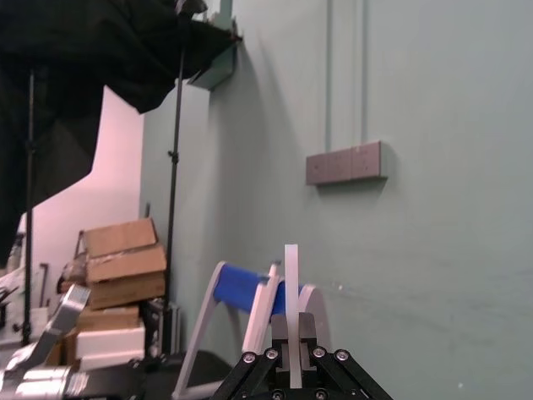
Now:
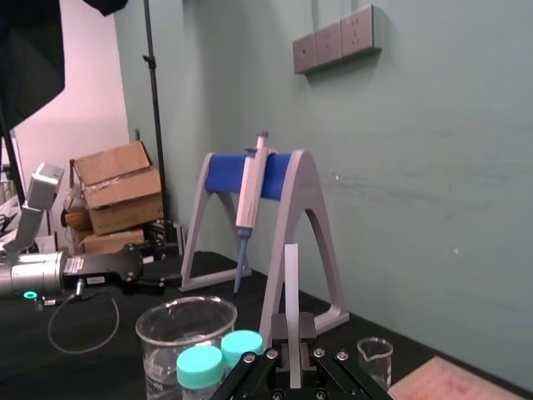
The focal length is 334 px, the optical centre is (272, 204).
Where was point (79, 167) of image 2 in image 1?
[87, 239]
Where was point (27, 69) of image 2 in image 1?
[61, 154]
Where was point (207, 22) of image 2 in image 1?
[229, 123]
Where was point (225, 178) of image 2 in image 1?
[235, 291]
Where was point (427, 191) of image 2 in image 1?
[430, 317]
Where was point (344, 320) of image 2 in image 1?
out of view
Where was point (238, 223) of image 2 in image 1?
[244, 349]
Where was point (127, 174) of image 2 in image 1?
[132, 249]
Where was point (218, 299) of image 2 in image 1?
out of view
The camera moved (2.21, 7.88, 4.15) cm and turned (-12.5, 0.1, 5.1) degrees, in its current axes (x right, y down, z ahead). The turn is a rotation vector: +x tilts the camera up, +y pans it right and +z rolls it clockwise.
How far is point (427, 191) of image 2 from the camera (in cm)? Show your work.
Same point in image 1: (430, 317)
Lens distortion: small
Without the rotation = (430, 317) rotated by (12.5, -0.1, -5.1) degrees = (428, 227)
Disparity in y = 227 − 191 = 36 px
Pixels from centre = 227 − 204 = 23 px
Depth = (focal length × move down − pixels from centre × move ahead) / disparity = (334 × 7.88 − 23 × 4.15) / 36 = (2631.92 − 95.45) / 36 = 2536.47 / 36 = 70.5 cm
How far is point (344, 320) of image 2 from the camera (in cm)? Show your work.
Same point in image 1: out of view, so can't triangulate
Depth by eye ≈ 52.4 cm
